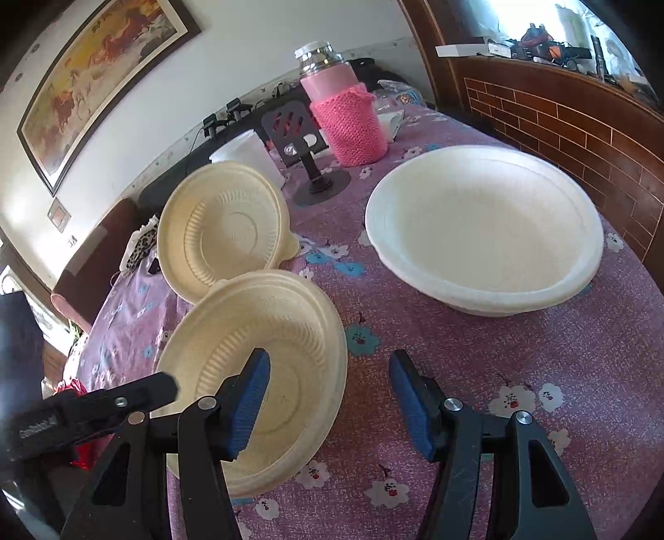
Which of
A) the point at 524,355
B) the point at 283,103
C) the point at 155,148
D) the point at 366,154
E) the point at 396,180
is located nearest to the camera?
the point at 524,355

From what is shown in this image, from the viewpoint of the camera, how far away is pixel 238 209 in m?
0.257

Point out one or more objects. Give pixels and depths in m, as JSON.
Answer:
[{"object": "tabletop", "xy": [457, 366], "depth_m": 0.124}]

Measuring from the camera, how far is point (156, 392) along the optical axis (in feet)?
0.347

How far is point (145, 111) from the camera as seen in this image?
1065mm

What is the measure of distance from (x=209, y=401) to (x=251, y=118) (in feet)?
4.958

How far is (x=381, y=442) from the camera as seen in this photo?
11.6cm

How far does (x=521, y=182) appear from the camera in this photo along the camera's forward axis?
141mm

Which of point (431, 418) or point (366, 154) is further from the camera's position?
point (366, 154)

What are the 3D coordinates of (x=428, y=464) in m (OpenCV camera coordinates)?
(0.051, 0.090, 0.099)

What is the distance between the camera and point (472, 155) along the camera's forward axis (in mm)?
158

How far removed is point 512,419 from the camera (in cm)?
6.1

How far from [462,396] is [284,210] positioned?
0.643 ft

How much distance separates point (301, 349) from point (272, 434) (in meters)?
0.060

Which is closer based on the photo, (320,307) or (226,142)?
(320,307)

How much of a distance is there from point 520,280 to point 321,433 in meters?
0.152

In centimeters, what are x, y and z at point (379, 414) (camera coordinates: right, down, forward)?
(2.9, 7.0, 12.6)

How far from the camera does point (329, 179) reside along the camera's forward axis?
12.95 inches
